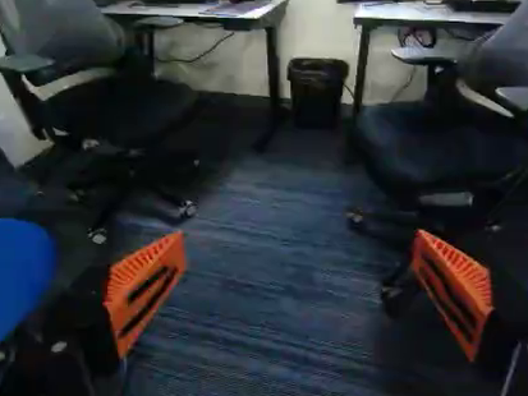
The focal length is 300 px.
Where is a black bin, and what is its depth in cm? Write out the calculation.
Pixel: (316, 79)
Edge pixels: (315, 128), (318, 59)
Size in the image = √((318 - 315)² + (128 - 59)²) = 69 px
Physical size ≈ 42.9 cm
Depth = focal length × physical size / size in the image = 300 × 42.9 / 69 = 186.5 cm
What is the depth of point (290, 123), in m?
2.113
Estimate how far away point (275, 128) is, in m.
2.044
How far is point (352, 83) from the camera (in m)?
2.008
